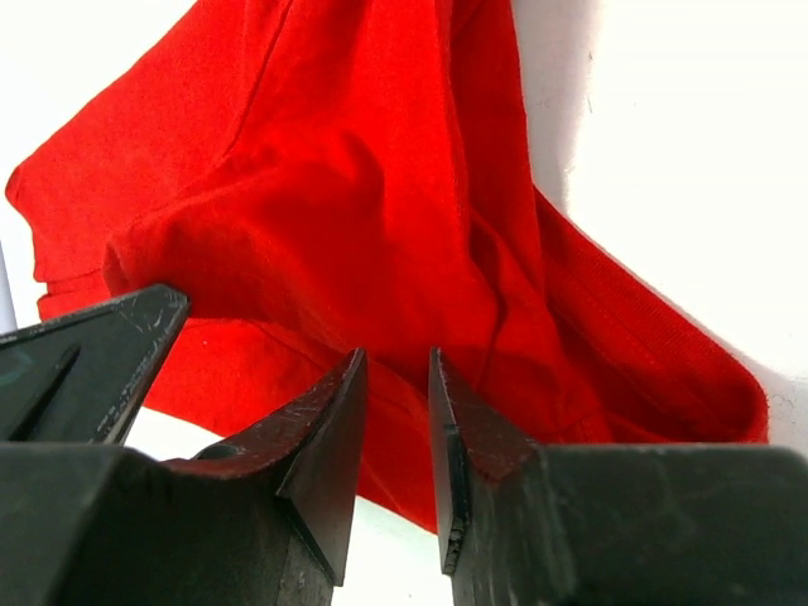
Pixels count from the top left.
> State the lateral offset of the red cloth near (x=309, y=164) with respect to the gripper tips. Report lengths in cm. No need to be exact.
3 centimeters left to line up with the red cloth.
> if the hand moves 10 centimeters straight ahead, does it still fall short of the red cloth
No
